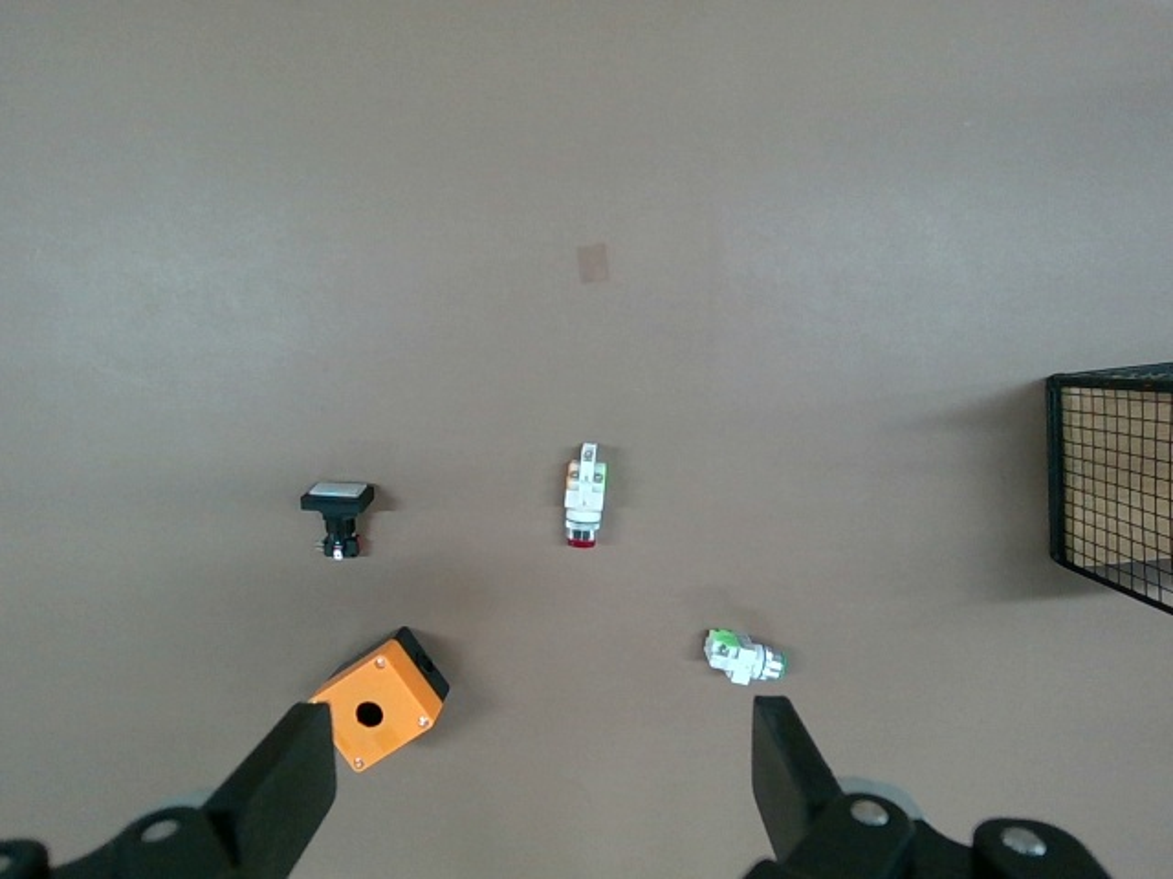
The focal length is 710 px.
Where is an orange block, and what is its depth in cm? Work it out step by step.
Position in the image: (385, 700)
Endpoints: (354, 661), (409, 740)
Size in pixels = √((409 − 354)² + (740 − 661)²) = 96 px
Real size ≈ 7.7 cm
Depth = focal length × real size ÷ size in pixels = 710 × 7.7 ÷ 96 = 56.9 cm
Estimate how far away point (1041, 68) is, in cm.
54.1
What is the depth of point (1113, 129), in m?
0.55
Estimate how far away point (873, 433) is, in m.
0.58
